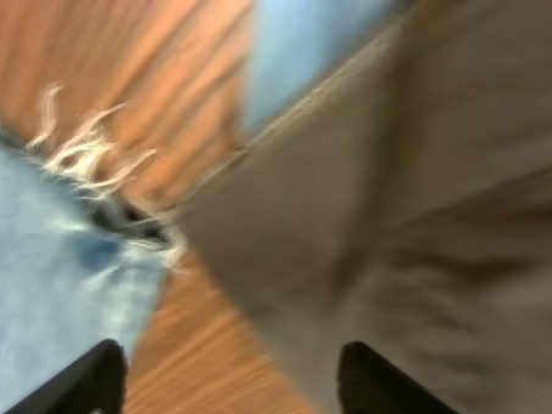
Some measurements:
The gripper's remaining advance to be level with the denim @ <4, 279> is 77 mm.
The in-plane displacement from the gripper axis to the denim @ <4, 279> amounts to 103 mm to the left and 28 mm down.
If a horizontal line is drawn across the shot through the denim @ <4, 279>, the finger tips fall below it.
